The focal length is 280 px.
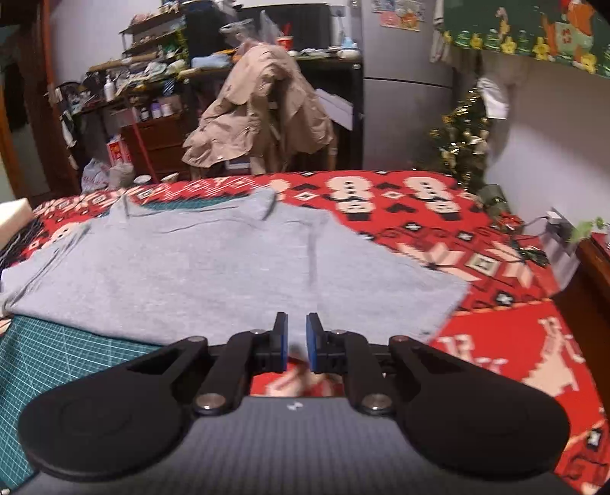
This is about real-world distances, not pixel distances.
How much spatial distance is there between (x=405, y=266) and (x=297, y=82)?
916 mm

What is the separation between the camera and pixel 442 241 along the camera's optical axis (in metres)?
0.288

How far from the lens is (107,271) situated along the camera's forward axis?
0.894 feet

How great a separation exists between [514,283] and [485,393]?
24.9 cm

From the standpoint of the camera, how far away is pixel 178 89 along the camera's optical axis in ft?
4.732

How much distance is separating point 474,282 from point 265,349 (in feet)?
0.760

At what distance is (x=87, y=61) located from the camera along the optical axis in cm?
149.0

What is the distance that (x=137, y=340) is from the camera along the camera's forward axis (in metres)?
0.203

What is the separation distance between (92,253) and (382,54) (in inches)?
57.78

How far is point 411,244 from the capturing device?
289mm

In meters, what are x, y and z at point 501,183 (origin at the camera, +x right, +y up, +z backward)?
(0.948, 0.310, -1.000)

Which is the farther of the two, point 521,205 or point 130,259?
point 521,205

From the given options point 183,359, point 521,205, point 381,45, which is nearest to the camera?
point 183,359

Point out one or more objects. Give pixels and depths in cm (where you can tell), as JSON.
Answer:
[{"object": "green cutting mat", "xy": [57, 354]}, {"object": "grey T-shirt", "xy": [214, 274], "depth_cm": 25.8}, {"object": "red patterned blanket", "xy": [439, 236], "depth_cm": 29.6}]

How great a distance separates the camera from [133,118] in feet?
4.994

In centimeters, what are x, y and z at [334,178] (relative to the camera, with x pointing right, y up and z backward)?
(6.7, 11.8, -44.5)

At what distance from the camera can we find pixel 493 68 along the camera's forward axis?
737 mm

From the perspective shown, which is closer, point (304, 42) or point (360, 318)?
point (360, 318)
